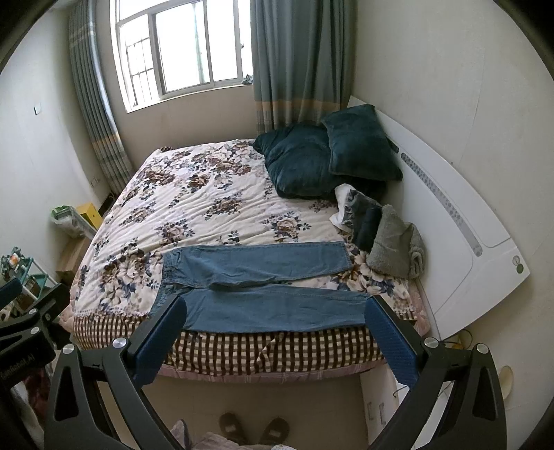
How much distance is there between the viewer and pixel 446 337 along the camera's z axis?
0.60 m

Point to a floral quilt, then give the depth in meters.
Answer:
(208, 208), 1.145 meters

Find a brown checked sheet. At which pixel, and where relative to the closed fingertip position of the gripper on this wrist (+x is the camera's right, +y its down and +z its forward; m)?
(277,350), offset (0.005, 0.346, 0.509)

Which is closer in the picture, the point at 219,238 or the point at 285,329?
the point at 285,329

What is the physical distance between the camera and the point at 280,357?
624mm

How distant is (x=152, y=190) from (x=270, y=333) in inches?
48.63

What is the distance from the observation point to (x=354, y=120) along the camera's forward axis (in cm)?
113.0

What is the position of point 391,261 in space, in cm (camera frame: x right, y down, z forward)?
(49.0, 11.2, 80.7)

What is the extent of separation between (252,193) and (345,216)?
1.798 feet

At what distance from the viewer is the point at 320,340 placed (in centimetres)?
64.9

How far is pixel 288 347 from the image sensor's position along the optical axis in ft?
2.11

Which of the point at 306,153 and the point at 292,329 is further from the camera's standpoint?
the point at 306,153

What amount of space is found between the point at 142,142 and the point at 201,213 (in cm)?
156.3

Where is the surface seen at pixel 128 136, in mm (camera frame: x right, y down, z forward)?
(-1626, -1093, 1773)

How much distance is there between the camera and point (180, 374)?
0.63 meters

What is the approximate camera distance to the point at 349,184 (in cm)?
104.3

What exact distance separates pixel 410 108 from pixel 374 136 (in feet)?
0.95

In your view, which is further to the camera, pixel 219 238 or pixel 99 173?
pixel 99 173

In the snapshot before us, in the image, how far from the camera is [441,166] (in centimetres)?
68.4
